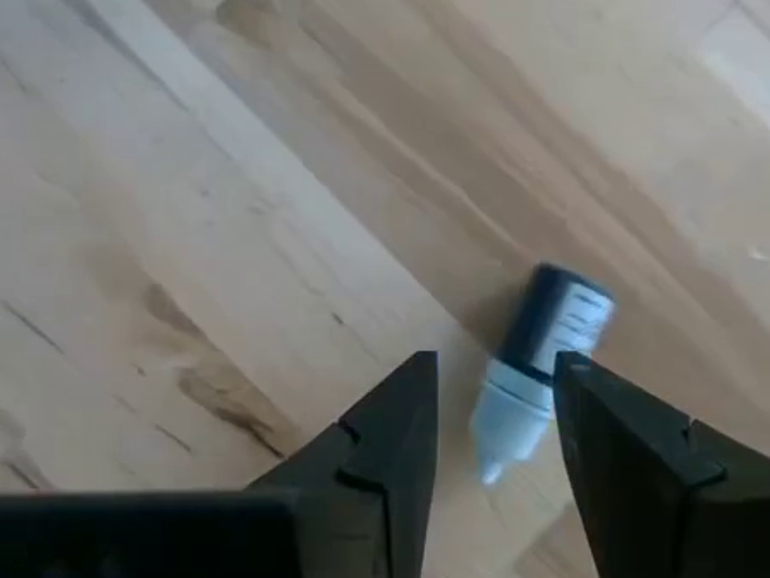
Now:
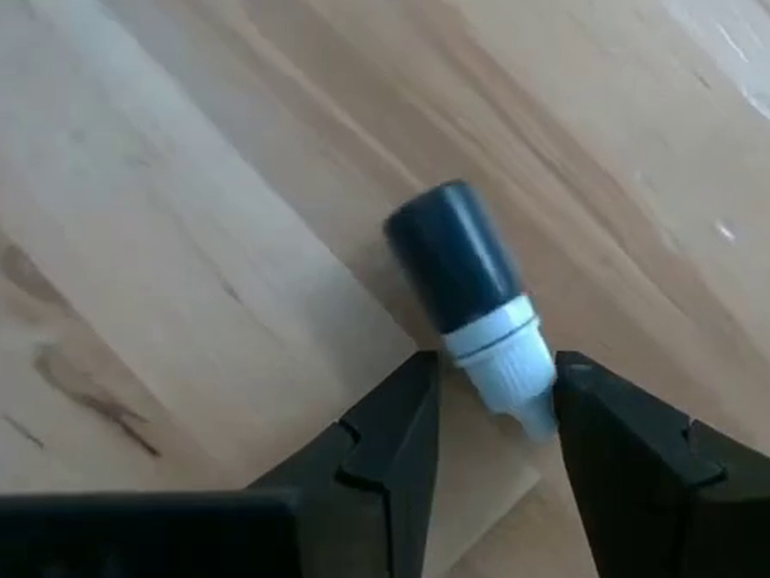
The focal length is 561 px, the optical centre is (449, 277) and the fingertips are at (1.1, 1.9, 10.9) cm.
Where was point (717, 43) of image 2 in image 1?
[743, 86]
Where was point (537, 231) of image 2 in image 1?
[595, 259]
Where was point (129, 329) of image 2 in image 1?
[255, 354]
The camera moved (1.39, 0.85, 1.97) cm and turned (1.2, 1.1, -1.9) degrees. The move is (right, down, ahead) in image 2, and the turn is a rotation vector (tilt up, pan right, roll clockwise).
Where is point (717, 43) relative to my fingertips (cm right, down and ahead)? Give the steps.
Same point in image 1: (743, 86)
Lens distortion: small
Without the rotation = (743, 86) rotated by (-1.2, -1.1, 1.9) degrees = (733, 110)
Disparity in y = 110 − 43 = 67 px
Pixels from centre = 110 − 277 = -167 px
Depth = (focal length × move down − pixels from centre × move ahead) / disparity = (561 × 0.85 − (-167) × 1.97) / 67 = (476.85 − (-328.99)) / 67 = 805.84 / 67 = 12.0 cm
Right of the camera = (x − centre x) × depth / focal length = (717 − 449) × 12.0 / 561 = 5.7 cm
Down from the camera = (y − centre y) × depth / focal length = (43 − 277) × 12.0 / 561 = -5.0 cm
Offset = (right, down, depth) − fingertips = (5.7, -5.0, 12.0) − (1.1, 1.9, 10.9) = (4.6, -6.9, 1.1) cm
Would the fingertips close on that exact spot? no
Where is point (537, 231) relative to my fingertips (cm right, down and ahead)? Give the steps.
Same point in image 1: (595, 259)
Lens distortion: small
Without the rotation = (595, 259) rotated by (-1.2, -1.1, 1.9) degrees = (584, 275)
Disparity in x = 584 − 537 = 47 px
Pixels from centre = 584 − 449 = 135 px
Depth = (focal length × move right − pixels from centre × move ahead) / disparity = (561 × 1.39 − 135 × 1.97) / 47 = (779.79 − 265.95) / 47 = 513.84 / 47 = 10.9 cm
Right of the camera = (x − centre x) × depth / focal length = (537 − 449) × 10.9 / 561 = 1.7 cm
Down from the camera = (y − centre y) × depth / focal length = (231 − 277) × 10.9 / 561 = -0.9 cm
Offset = (right, down, depth) − fingertips = (1.7, -0.9, 10.9) − (1.1, 1.9, 10.9) = (0.6, -2.8, 0.0) cm
Would the fingertips close on that exact spot? no
